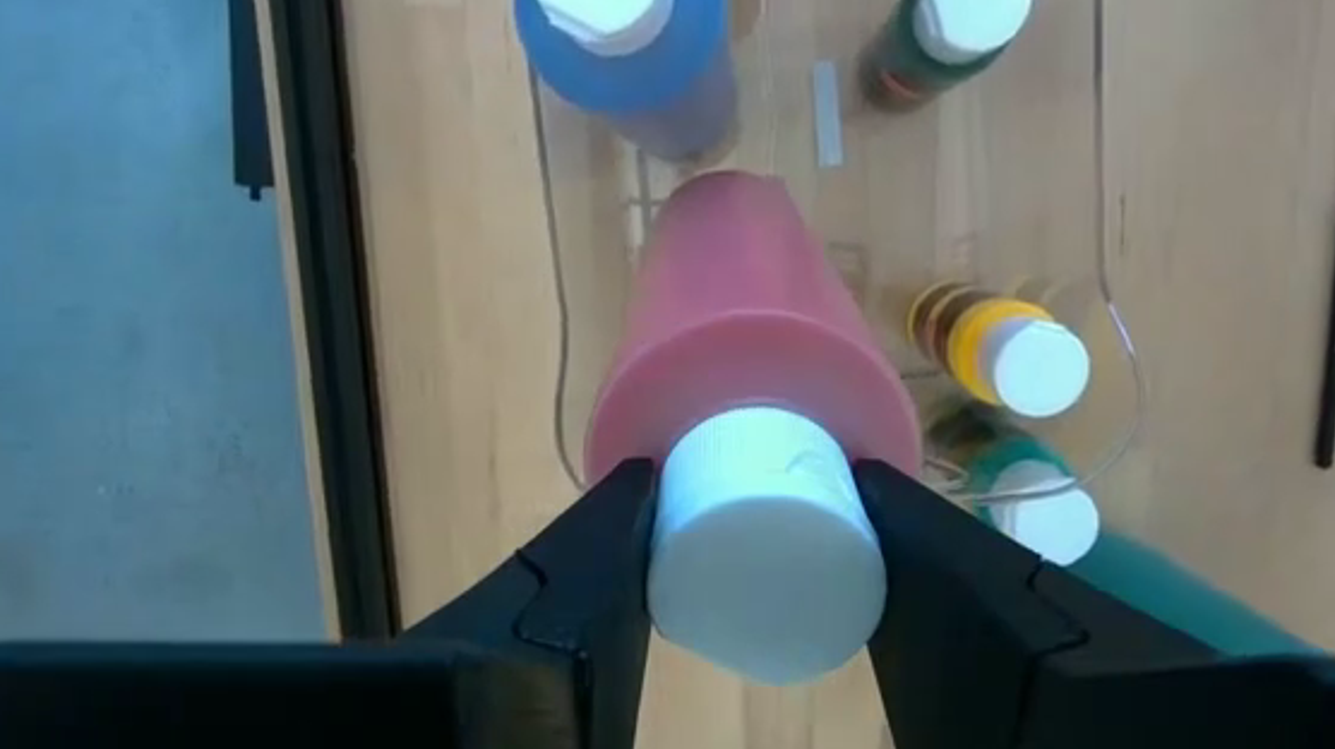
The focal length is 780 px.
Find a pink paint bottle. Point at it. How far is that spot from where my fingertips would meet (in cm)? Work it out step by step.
Where the fingertips would meet: pixel (749, 494), depth ~ 11.0 cm
Pink paint bottle: pixel (752, 394), depth ~ 10.6 cm
Ahead = object depth - fingertip depth = 10.6 - 11.0 = -0.4 cm
Right of the fingertips ~ 0.0 cm
Down from the fingertips ~ -1.4 cm
Straight-line distance = sqrt(ahead**2 + right**2 + down**2) = sqrt((-0.4)**2 + 0.0**2 + (-1.4)**2) = 1.5 cm
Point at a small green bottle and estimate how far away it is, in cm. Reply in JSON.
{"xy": [954, 22], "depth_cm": 20.4}
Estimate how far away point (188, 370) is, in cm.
122.3
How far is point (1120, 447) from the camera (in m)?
0.323
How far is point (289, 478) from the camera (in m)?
1.234
